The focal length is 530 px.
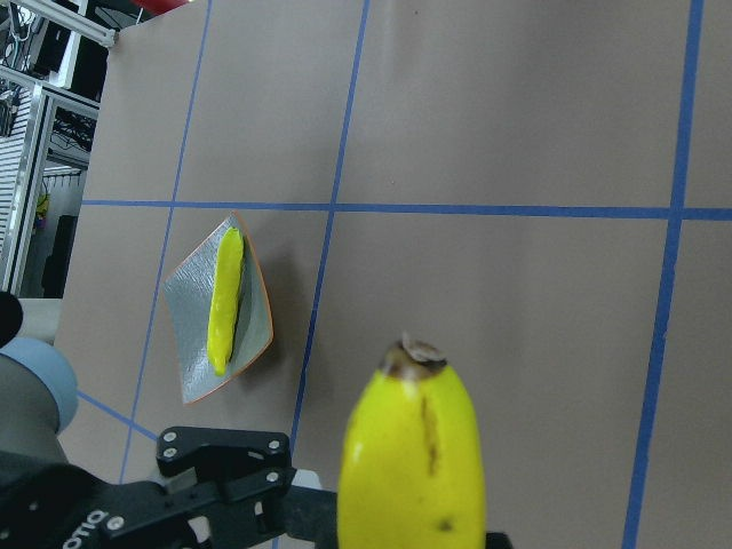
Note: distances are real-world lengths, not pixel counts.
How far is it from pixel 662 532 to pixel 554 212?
0.938ft

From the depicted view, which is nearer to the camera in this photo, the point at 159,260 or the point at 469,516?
the point at 469,516

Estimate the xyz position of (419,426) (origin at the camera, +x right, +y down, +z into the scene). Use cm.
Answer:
(1.3, 3.8, 13.1)

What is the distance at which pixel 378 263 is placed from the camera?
64.1 centimetres

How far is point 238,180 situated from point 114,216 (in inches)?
16.21

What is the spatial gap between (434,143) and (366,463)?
52.4cm

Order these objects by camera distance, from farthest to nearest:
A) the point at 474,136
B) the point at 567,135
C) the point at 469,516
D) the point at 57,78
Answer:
the point at 57,78, the point at 474,136, the point at 567,135, the point at 469,516

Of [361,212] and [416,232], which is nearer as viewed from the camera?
[416,232]

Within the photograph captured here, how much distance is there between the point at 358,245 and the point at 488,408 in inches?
10.09

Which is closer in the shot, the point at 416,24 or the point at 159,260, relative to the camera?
the point at 416,24

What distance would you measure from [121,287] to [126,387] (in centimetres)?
19.7

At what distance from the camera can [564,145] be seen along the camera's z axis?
0.51 meters

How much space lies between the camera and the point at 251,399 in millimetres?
750

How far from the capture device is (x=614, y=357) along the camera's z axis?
0.46 metres

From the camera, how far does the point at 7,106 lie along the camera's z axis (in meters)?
1.76

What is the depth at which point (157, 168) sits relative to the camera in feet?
3.34

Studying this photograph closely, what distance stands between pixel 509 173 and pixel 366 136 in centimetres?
21.4

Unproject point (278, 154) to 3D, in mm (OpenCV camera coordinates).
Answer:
(-131, -176, 790)

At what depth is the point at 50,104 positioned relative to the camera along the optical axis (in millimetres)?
1704

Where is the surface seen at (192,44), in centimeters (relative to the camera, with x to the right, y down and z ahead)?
(-32.9, -43.4, 100.0)

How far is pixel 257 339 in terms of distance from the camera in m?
0.67

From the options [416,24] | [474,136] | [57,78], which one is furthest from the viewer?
[57,78]

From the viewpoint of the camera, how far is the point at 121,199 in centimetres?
109.5
